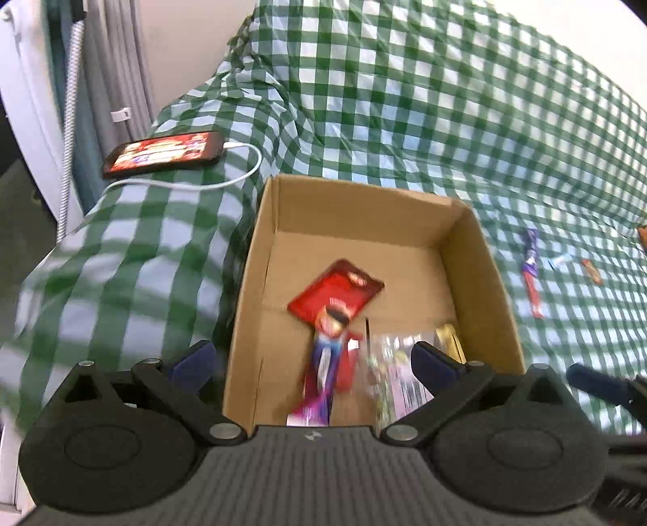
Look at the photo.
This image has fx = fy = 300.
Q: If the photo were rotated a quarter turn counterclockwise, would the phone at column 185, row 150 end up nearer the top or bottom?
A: Bottom
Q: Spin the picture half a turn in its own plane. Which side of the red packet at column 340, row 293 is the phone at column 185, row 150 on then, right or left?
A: Right
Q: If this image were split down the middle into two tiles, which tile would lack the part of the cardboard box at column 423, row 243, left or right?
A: Left
